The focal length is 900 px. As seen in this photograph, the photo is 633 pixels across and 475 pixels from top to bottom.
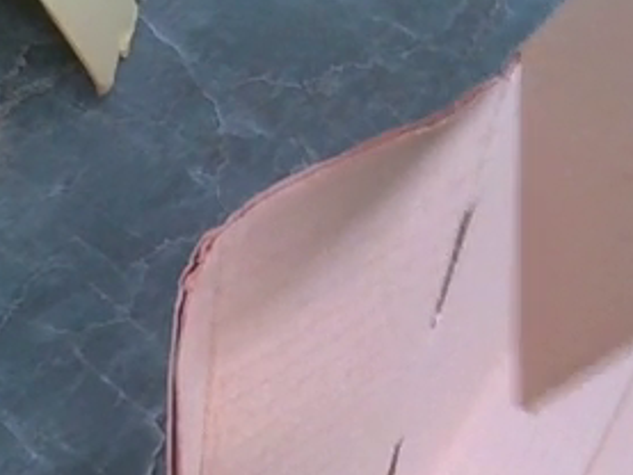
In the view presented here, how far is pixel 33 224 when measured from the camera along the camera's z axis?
0.182 m

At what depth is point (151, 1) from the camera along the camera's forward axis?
235mm

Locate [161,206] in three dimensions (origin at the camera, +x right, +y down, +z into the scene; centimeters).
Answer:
(-3.5, -0.7, 20.1)

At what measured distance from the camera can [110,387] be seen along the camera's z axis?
0.172 meters

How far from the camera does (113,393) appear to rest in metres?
0.171

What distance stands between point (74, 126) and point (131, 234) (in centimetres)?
3.0

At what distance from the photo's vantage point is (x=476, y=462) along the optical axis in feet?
0.654

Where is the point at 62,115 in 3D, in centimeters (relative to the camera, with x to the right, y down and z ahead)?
(-5.8, -2.8, 20.1)

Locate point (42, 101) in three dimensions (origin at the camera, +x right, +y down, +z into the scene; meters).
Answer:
(-0.062, -0.031, 0.200)

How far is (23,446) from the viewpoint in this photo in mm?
156

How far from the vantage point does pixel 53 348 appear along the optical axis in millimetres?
170

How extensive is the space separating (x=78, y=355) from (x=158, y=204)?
4.4 centimetres

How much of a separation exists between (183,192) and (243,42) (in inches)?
2.24

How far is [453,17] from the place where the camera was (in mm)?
301

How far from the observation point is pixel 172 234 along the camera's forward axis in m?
0.199
